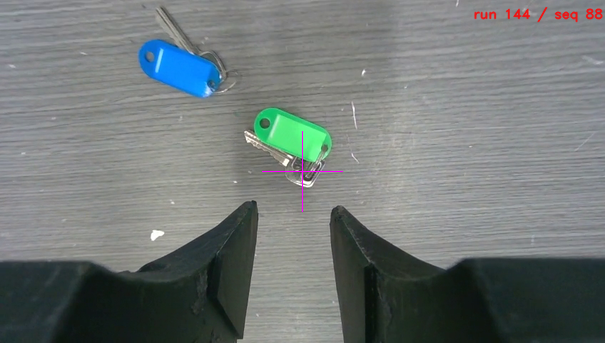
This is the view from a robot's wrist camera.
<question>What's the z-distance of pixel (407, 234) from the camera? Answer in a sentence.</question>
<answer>I'd say 20.6 cm.</answer>
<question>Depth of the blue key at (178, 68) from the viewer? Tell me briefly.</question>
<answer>Roughly 17.5 cm from the viewpoint.</answer>
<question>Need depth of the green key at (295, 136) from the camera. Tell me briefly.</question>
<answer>Depth: 18.6 cm.</answer>
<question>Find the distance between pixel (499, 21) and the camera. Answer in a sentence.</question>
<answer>Pixel (499, 21) sits about 17.1 cm away.</answer>
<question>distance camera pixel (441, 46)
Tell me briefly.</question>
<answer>Maybe 17.5 cm.</answer>
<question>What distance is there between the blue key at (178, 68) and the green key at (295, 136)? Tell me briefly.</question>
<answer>Around 7.7 cm, point to point.</answer>
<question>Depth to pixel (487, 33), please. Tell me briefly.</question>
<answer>Depth: 17.3 cm.</answer>
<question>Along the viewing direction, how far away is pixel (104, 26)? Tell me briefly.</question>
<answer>Somewhere near 17.4 cm.</answer>
